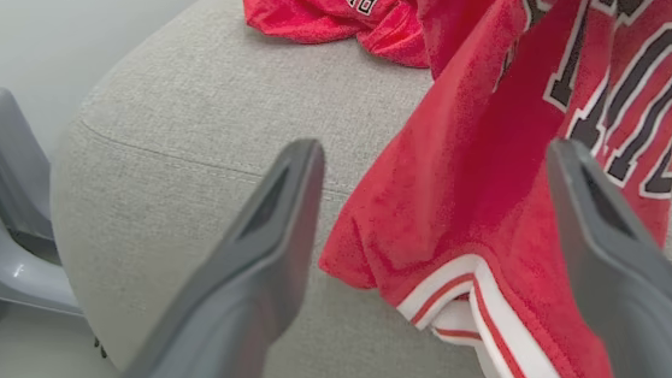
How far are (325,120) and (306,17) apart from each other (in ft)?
0.324

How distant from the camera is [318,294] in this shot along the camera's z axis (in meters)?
0.337

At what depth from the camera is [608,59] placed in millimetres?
170

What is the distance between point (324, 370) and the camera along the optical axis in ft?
1.229

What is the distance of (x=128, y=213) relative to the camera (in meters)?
0.385

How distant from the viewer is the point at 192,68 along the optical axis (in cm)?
40.5

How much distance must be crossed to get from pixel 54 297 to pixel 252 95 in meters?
0.398

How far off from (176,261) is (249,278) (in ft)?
1.020

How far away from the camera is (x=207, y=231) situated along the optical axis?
0.360 metres

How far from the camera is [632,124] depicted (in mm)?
177

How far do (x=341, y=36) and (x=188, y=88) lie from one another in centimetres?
10.1

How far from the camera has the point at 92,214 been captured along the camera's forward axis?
0.406m

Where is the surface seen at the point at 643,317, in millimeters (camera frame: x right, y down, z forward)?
(35, 15, 65)

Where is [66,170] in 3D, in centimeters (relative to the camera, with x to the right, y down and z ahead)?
(-17.1, -1.4, 41.8)

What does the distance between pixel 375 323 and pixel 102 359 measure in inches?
17.28

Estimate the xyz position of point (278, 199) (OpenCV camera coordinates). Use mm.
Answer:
(-8, 1, 92)

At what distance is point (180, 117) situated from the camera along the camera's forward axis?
0.379 metres

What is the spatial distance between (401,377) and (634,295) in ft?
0.959
